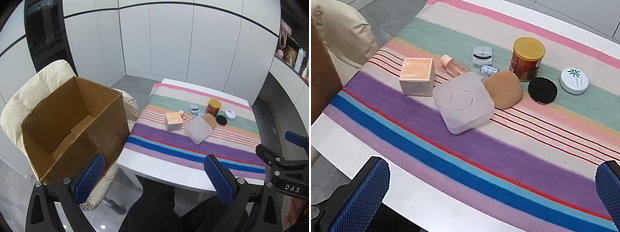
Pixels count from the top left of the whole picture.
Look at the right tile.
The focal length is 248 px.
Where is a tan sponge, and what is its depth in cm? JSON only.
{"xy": [503, 85], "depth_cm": 41.5}
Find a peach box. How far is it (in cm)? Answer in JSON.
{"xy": [417, 76], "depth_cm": 38.6}
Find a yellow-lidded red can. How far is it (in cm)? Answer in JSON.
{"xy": [527, 59], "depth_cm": 41.2}
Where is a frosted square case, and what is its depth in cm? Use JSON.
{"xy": [464, 102], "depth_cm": 37.5}
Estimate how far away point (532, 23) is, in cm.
57.5
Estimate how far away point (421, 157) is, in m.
0.347
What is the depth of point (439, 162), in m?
0.345
